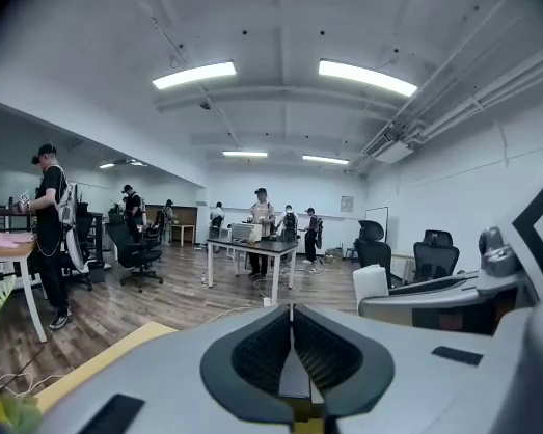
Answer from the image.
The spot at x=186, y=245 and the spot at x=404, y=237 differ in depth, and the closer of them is the spot at x=404, y=237.
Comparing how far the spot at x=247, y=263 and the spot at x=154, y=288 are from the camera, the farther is the spot at x=247, y=263.
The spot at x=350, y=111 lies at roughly two hundred fifty-one centimetres from the camera.
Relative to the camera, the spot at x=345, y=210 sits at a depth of five hundred six centimetres.
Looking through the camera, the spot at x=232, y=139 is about four hundred thirty-two centimetres away.
